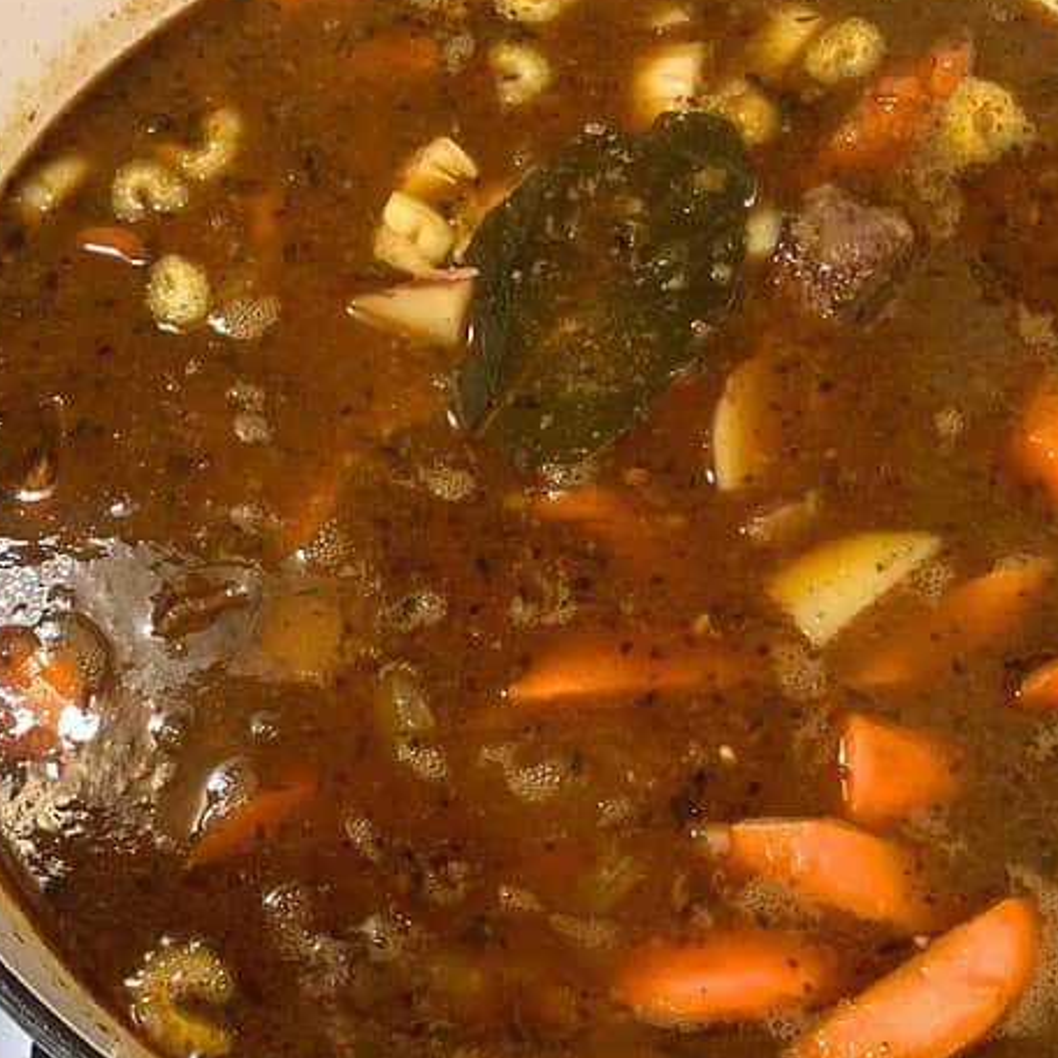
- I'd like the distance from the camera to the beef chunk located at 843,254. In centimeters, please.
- The beef chunk located at 843,254 sits about 45.9 centimeters away.
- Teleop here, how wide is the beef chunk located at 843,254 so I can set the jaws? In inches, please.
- My estimate is 0.8 inches.
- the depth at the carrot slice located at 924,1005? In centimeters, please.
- Approximately 42.1 centimeters.
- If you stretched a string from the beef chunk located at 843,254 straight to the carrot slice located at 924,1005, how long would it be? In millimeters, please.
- My estimate is 120 millimeters.
